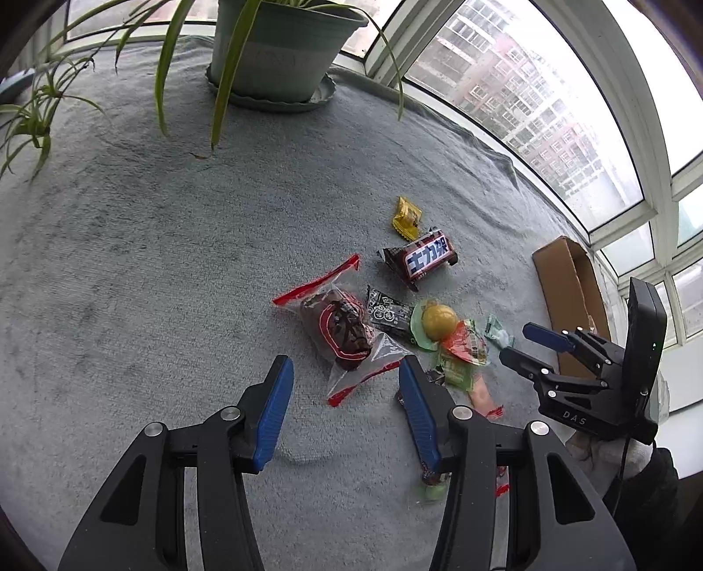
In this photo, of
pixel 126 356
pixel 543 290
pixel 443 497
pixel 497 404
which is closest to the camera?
pixel 126 356

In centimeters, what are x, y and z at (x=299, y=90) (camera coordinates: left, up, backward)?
(4.6, 19.9, -20.9)

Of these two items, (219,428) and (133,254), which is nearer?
(219,428)

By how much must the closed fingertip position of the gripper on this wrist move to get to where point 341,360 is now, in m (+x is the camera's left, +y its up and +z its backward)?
(0.002, -0.001, -0.008)

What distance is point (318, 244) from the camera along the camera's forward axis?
0.608ft

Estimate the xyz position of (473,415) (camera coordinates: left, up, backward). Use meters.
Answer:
(-0.040, -0.039, -0.072)

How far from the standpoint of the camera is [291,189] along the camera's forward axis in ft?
0.633

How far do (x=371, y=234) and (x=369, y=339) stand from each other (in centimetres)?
10.0

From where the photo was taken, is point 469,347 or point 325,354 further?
point 469,347

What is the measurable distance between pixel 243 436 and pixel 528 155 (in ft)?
2.246

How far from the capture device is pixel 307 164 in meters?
0.209

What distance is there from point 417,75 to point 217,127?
1.268 ft

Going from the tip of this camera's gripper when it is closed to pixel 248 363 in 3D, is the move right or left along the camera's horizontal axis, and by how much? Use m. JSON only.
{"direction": "left", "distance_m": 0.053}

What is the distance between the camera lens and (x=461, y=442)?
65 millimetres

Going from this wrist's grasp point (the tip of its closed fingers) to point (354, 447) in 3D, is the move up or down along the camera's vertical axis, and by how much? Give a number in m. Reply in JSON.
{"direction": "down", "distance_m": 0.059}

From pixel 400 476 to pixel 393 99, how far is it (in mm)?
452

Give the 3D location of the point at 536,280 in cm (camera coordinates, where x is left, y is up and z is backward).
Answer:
(-27.7, 1.7, -32.2)

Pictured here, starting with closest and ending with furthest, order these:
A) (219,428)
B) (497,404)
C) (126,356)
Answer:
1. (219,428)
2. (126,356)
3. (497,404)

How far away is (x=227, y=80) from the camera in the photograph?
11.4cm

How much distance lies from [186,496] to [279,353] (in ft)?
0.342

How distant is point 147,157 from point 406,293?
23.3cm

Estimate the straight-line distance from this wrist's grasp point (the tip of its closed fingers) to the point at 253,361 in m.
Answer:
0.052

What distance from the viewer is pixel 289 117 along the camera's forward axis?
0.225 m

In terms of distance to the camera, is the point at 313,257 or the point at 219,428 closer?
the point at 219,428

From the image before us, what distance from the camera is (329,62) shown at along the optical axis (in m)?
0.194

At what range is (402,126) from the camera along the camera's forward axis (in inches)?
12.12

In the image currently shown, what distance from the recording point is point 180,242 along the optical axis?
14.4 centimetres
